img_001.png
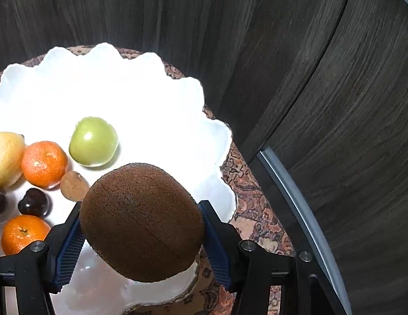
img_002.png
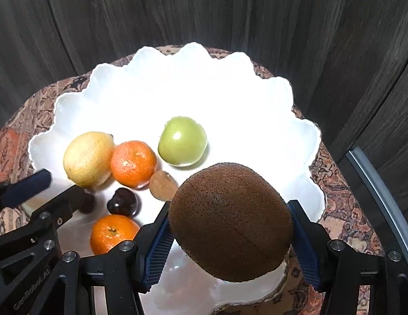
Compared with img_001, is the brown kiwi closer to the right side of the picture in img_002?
Yes
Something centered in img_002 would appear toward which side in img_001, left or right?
Left
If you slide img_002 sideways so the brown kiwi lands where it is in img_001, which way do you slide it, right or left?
Left
